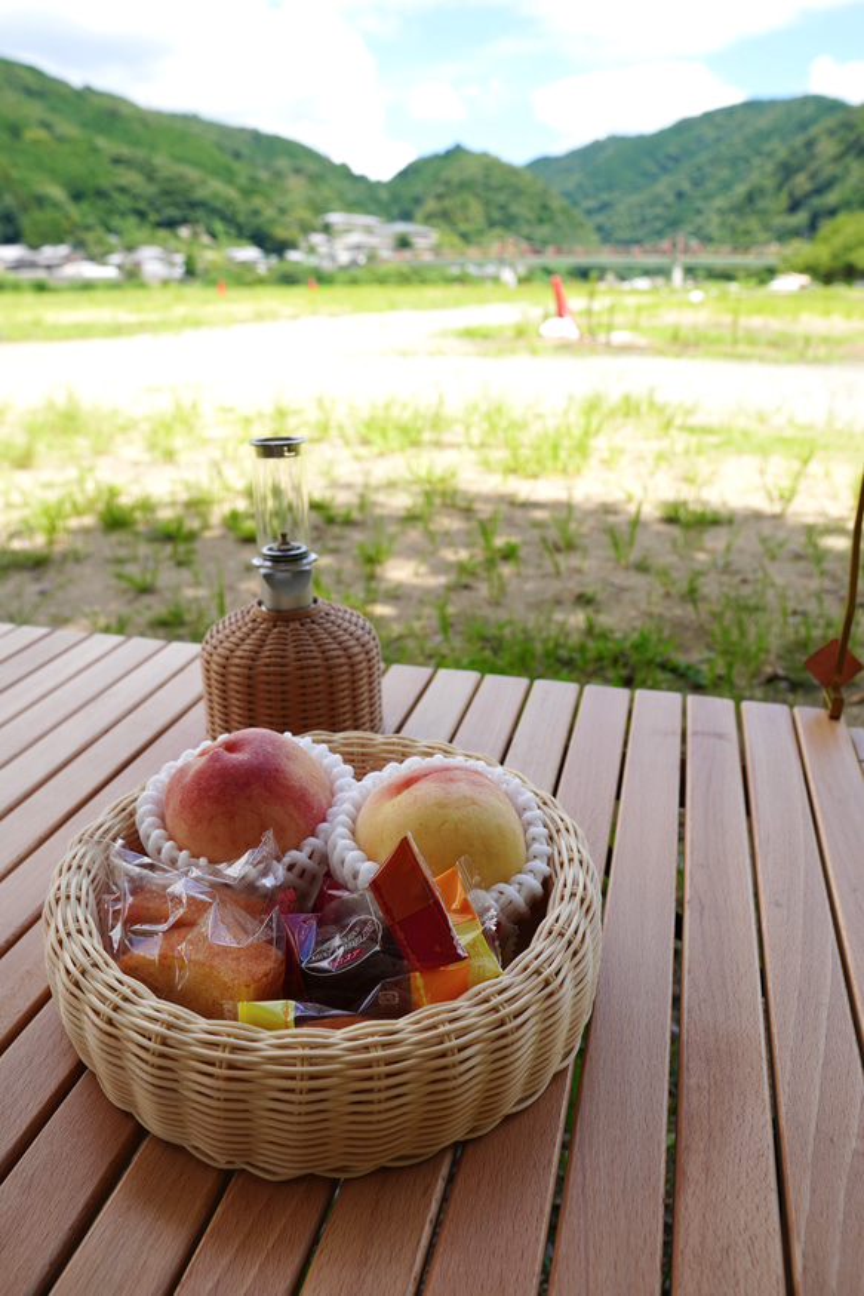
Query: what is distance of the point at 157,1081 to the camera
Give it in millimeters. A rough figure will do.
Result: 456 mm
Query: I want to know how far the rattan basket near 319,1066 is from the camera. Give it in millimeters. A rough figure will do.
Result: 431 mm
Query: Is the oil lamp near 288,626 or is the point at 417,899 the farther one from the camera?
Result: The oil lamp near 288,626
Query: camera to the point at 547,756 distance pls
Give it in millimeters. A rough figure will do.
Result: 808 mm
